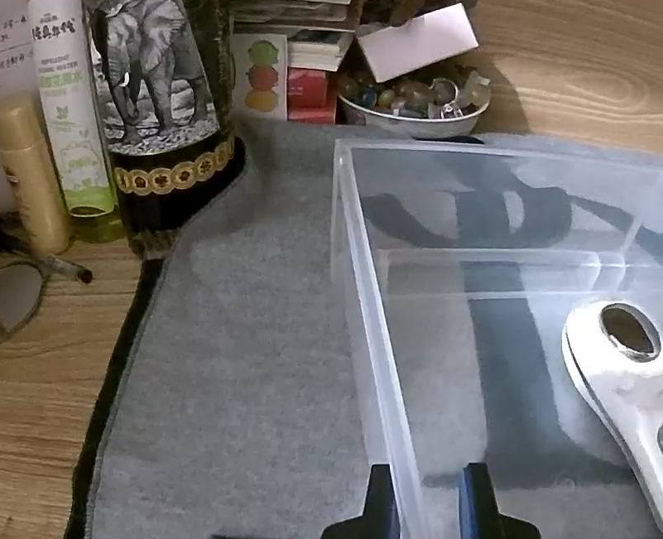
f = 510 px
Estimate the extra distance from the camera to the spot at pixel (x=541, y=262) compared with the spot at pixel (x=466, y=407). approximately 5.2 centimeters
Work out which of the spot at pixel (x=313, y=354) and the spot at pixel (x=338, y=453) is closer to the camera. the spot at pixel (x=338, y=453)
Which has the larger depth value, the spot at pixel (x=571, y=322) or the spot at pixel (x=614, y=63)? the spot at pixel (x=614, y=63)
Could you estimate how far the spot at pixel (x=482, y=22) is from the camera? approximately 36.1 centimeters
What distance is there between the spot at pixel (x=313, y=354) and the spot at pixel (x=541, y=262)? approximately 12.8 centimeters
